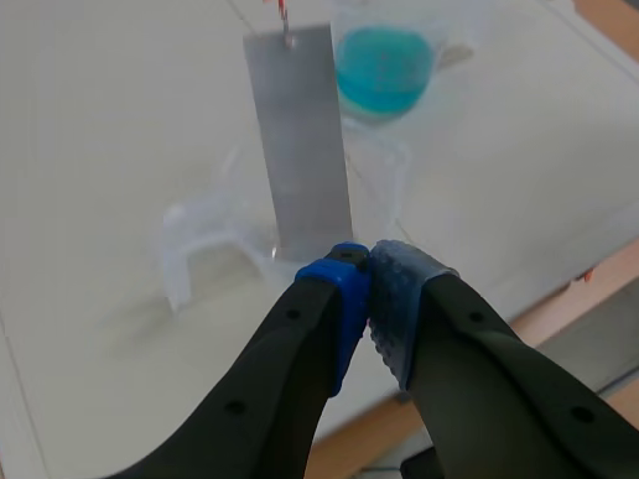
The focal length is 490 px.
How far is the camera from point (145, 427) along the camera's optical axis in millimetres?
273

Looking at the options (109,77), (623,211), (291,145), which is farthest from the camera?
(109,77)

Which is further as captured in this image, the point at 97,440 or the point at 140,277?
the point at 140,277

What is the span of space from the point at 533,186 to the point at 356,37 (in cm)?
17.0

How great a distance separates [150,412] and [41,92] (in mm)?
276

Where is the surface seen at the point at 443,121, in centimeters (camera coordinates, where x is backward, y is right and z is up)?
(-38.6, 9.9, 9.3)

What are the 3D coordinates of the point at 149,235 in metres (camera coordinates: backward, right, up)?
(-0.332, -0.116, 0.002)

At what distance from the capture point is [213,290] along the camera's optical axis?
0.315 meters

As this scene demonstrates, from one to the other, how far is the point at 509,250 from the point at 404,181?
0.089 metres

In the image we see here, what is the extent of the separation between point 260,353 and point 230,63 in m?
0.375

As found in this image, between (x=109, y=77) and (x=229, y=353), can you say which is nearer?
(x=229, y=353)

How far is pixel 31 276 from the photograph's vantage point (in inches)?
12.39

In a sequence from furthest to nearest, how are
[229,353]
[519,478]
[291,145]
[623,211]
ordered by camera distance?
[623,211]
[229,353]
[291,145]
[519,478]

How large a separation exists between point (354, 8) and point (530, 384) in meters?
0.376

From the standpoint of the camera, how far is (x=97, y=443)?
10.54 inches

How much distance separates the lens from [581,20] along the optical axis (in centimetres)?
44.8

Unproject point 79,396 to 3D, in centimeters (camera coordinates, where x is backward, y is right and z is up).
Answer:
(-28.0, -13.8, -9.1)

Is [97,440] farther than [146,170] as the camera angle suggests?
No

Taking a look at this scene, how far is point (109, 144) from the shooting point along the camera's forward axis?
368 millimetres

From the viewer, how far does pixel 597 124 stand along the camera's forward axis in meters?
0.388

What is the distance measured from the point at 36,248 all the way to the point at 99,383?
4.21 inches

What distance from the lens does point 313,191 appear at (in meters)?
0.287

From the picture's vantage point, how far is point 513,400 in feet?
0.235
